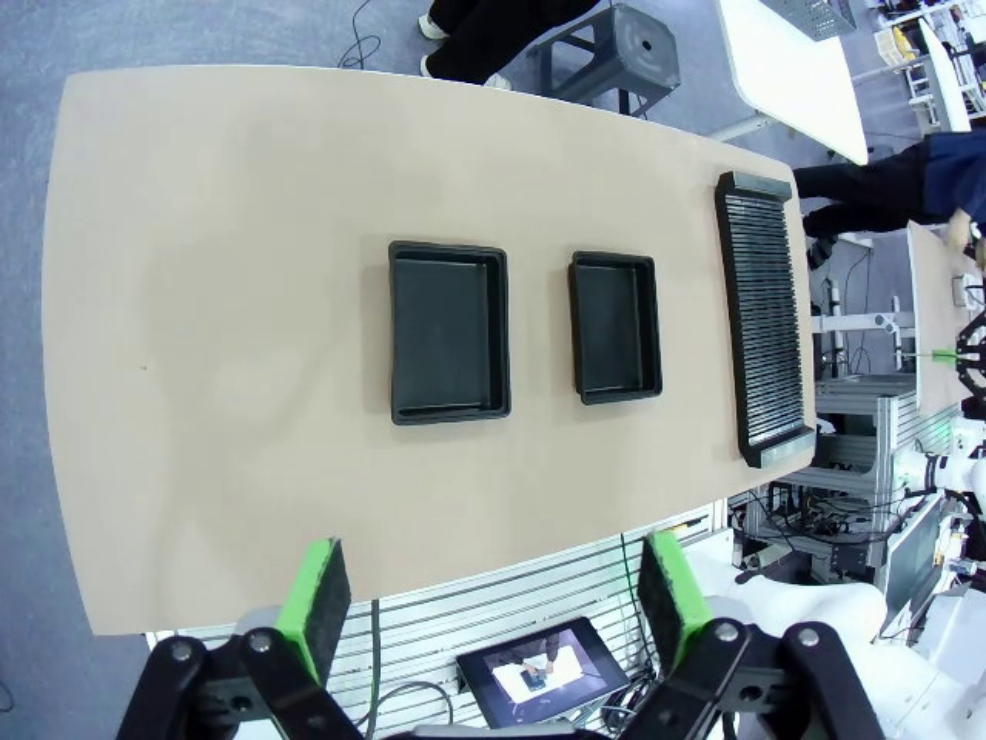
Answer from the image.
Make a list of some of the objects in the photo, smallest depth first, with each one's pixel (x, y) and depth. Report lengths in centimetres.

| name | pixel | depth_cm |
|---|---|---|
| white desk | [216, 309] | 49.9 |
| black plastic tray | [449, 304] | 61.7 |
| black plastic tray | [613, 296] | 72.6 |
| tablet | [546, 674] | 77.4 |
| black keyboard | [755, 247] | 84.5 |
| white desk | [792, 79] | 98.8 |
| gray plastic stool | [635, 51] | 137.5 |
| white desk | [939, 321] | 139.6 |

